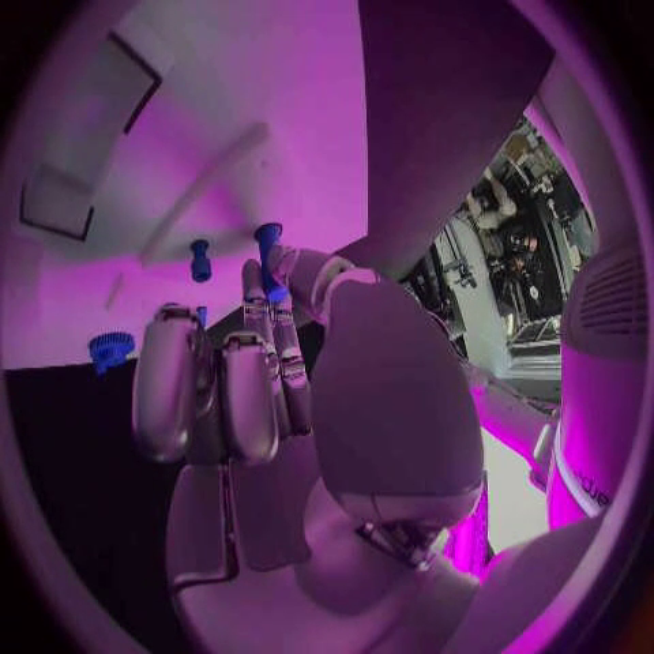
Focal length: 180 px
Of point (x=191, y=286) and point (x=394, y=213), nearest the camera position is point (x=191, y=286).
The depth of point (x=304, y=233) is 16.0 cm.
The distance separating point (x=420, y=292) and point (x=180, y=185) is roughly 69.6 cm.
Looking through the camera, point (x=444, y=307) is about 53.6 cm away.
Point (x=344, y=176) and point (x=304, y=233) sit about 5.8 cm from each other.
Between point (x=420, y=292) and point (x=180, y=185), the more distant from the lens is point (x=420, y=292).
